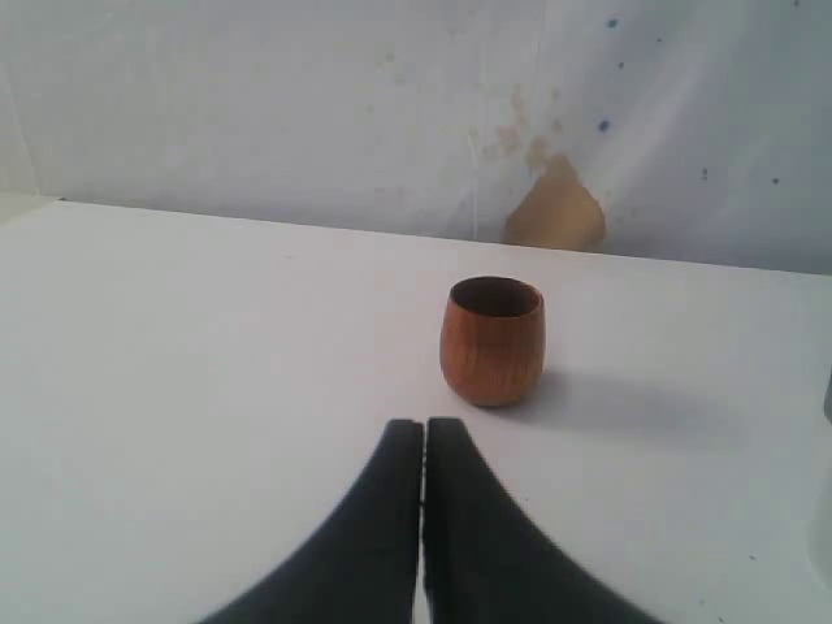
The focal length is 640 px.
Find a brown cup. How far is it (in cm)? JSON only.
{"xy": [492, 345], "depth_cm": 42.5}
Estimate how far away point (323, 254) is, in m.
0.706
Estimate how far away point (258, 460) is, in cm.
40.5
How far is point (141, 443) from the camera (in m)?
0.415
